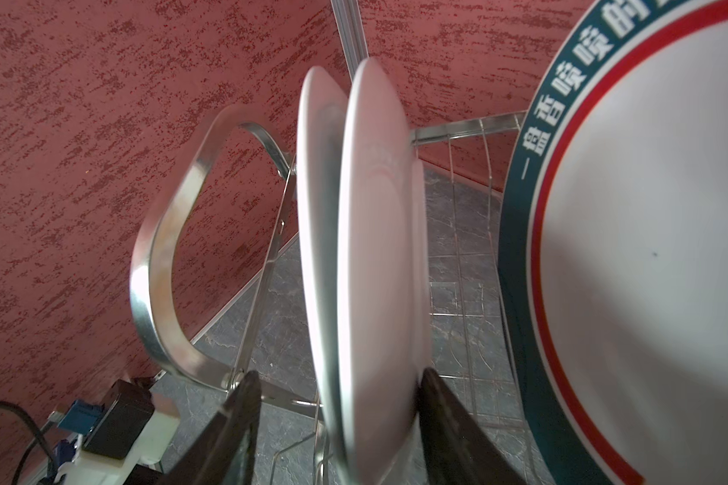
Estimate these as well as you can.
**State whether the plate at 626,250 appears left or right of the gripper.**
right

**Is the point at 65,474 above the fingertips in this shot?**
No.

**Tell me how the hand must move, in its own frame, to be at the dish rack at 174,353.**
In the gripper frame, the offset from the fingertips to the dish rack at 174,353 is 7.2 centimetres to the left, 2.2 centimetres down and 3.3 centimetres forward.

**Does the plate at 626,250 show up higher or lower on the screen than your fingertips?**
The plate at 626,250 is higher in the photo.

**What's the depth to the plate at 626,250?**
Around 12.7 centimetres.

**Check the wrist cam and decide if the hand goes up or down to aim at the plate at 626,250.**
It has to go up to point at the plate at 626,250.

